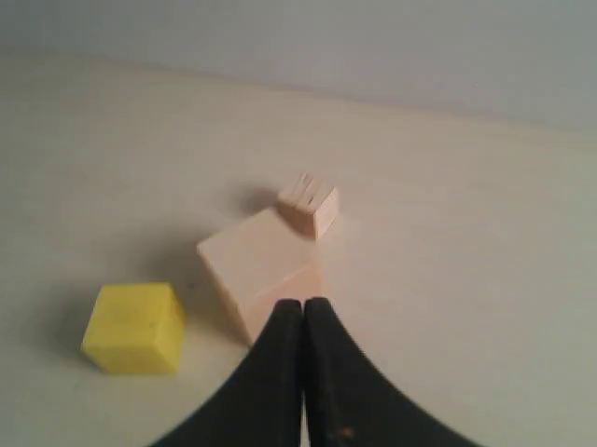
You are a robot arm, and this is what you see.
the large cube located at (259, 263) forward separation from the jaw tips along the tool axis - 24.3cm
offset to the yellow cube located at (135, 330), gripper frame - 12.8cm left, 14.9cm down and 21.3cm forward
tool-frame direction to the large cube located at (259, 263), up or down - Down
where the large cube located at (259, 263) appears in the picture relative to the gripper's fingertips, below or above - Above
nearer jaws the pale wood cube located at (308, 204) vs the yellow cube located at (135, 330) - The yellow cube
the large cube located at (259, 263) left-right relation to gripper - Left
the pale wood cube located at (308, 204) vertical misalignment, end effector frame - 9.0cm down
